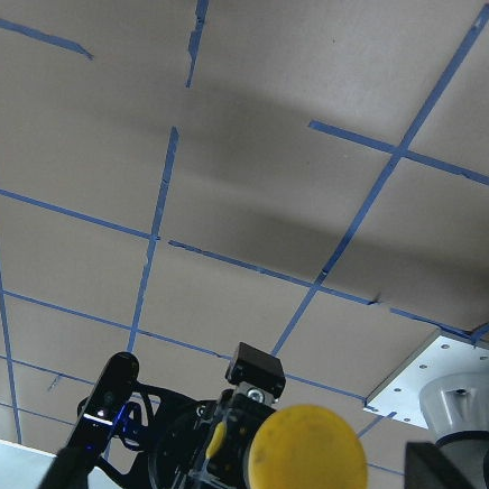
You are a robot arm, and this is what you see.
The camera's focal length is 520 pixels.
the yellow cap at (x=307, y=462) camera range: 16.4 cm
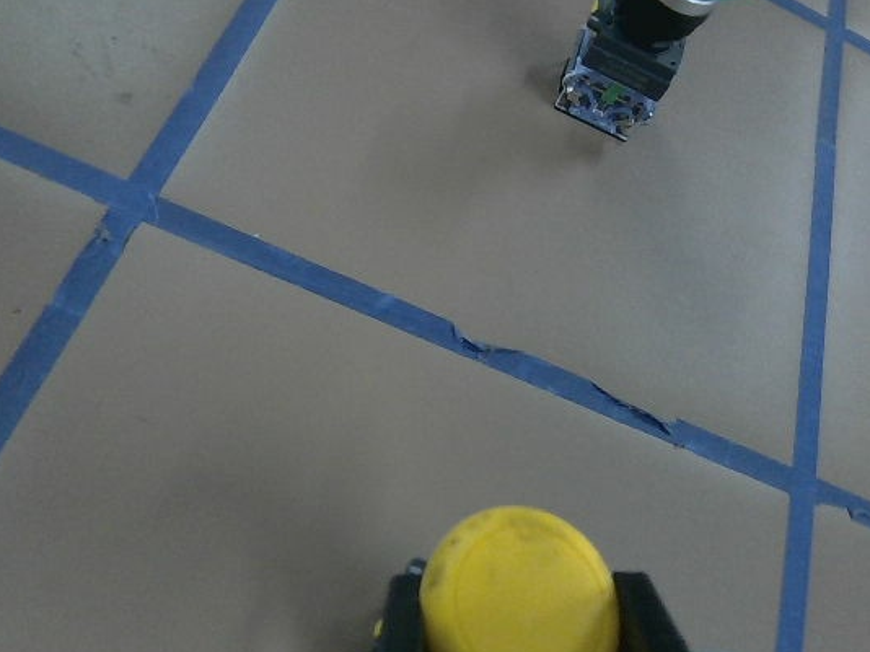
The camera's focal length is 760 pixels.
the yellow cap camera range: 14.4 cm
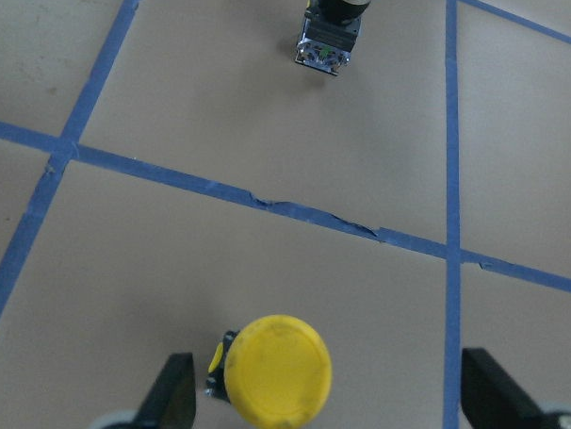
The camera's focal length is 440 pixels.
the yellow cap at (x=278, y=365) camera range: 14.9 cm
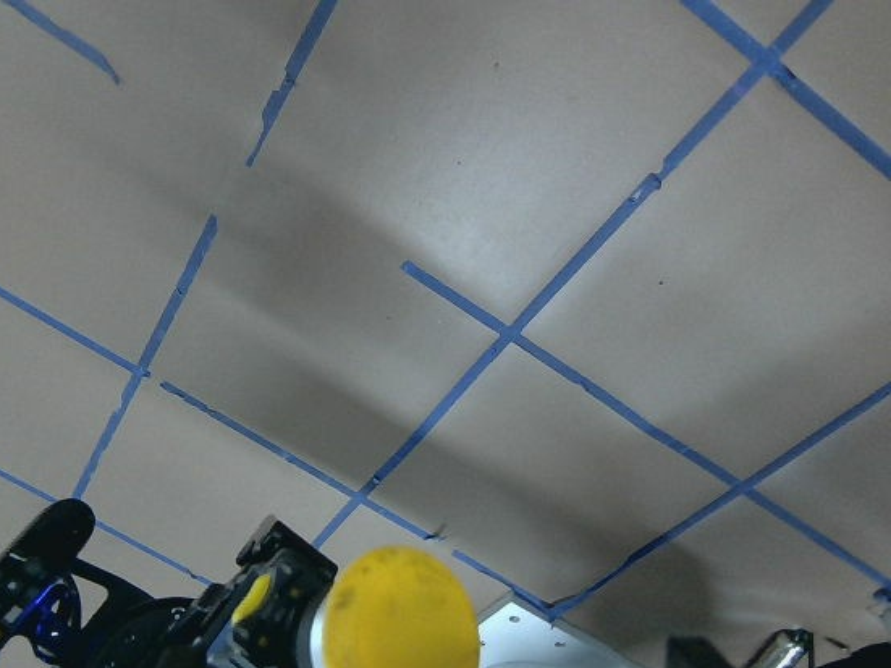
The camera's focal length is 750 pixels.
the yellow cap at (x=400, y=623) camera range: 17.6 cm
